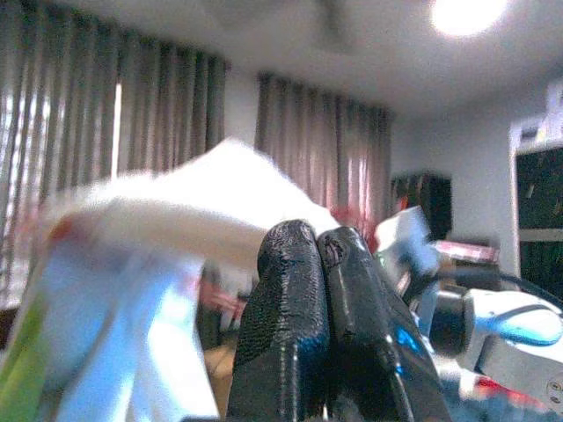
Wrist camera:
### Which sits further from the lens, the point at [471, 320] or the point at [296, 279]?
Probably the point at [471, 320].

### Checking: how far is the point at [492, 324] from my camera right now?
Approximately 28.4 cm.

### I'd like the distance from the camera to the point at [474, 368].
29.5 cm from the camera.

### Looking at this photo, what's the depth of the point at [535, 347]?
It's roughly 26.0 cm from the lens.

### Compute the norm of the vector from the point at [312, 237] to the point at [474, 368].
Straight line: 28.8 cm.

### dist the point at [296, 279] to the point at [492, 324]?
I get 28.4 cm.

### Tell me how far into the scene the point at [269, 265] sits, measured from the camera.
7.3 cm from the camera.

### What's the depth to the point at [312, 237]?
I'd say 8.4 cm.

